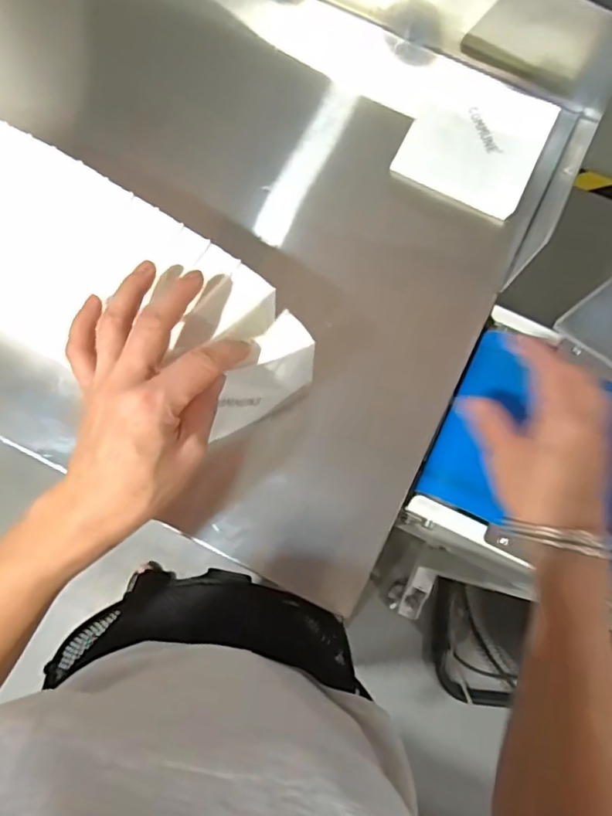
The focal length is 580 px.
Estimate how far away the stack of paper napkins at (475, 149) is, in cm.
53.1
